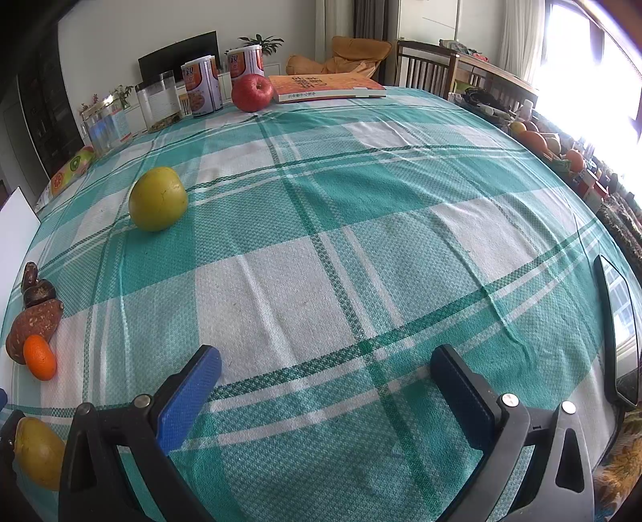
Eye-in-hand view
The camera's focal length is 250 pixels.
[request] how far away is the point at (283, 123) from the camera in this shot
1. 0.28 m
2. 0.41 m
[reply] 1. 0.28 m
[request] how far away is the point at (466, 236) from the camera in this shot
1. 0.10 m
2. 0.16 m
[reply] 2. 0.16 m
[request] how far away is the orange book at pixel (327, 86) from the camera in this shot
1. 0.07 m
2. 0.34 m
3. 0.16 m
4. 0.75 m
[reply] 2. 0.34 m
